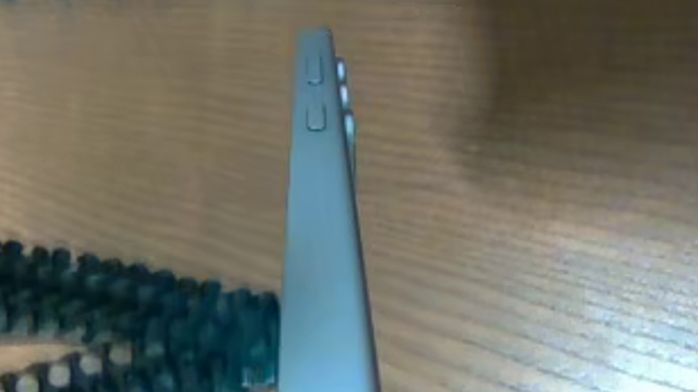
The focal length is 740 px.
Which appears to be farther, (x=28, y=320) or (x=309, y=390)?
(x=28, y=320)

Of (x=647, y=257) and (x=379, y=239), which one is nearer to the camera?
(x=647, y=257)

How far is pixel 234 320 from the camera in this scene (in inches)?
3.80

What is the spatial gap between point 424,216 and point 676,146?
0.243ft

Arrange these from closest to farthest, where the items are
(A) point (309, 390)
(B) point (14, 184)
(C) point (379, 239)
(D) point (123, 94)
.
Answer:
(A) point (309, 390)
(C) point (379, 239)
(D) point (123, 94)
(B) point (14, 184)

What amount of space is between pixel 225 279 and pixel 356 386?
0.210 metres

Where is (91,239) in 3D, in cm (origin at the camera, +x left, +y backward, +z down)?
(11.5, -32.2, 1.9)

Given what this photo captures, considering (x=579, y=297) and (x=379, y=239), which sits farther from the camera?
(x=379, y=239)

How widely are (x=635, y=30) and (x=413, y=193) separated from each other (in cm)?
7.8

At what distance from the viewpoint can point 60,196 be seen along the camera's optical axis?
1.102 feet

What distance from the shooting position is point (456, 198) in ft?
0.738

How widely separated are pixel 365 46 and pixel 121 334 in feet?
0.548

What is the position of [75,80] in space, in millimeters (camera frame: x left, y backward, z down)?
(125, -331, -53)

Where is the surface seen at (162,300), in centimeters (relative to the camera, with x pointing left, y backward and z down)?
(2.6, -10.0, 1.4)

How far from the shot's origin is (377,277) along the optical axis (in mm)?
240

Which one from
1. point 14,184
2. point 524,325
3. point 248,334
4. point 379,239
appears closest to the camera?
point 248,334

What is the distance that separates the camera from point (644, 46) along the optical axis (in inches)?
7.74

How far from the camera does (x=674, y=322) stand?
191mm

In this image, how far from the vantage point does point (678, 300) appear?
0.190 metres

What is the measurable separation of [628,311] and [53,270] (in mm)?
150

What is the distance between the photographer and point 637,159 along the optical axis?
0.646 ft

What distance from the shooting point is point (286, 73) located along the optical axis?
0.858 ft

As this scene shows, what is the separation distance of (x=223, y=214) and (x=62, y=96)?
0.117 meters
